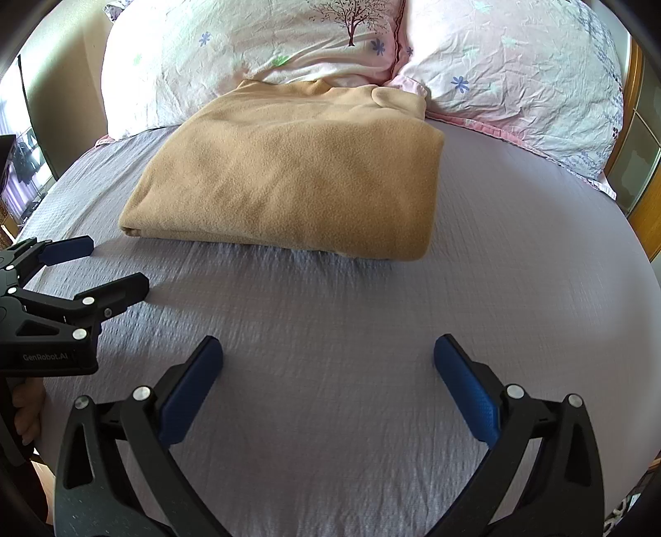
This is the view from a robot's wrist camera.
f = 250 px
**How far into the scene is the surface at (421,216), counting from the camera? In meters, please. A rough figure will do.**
0.11 m.

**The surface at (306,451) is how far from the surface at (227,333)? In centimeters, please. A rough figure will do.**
7 cm.

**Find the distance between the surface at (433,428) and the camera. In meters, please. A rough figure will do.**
0.09 m.

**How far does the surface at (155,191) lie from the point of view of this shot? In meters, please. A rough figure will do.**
0.14 m.

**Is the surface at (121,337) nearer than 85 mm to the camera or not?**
No.

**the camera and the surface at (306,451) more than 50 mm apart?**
Yes.

